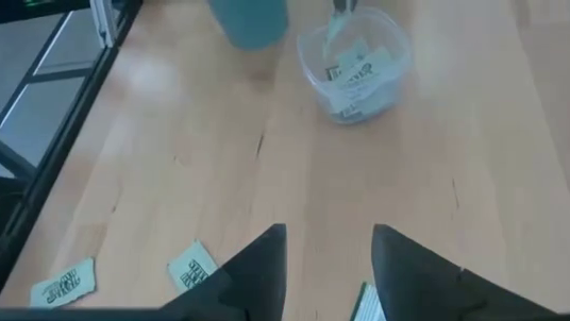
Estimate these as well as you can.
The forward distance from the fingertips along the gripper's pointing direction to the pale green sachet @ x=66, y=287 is 6 in.
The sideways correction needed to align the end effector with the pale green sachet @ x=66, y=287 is 8 in to the left.
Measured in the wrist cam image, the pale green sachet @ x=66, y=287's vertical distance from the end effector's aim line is 5 in down.
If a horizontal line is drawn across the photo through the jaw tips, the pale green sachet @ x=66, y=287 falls below it.
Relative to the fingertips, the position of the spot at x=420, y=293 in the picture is lower.
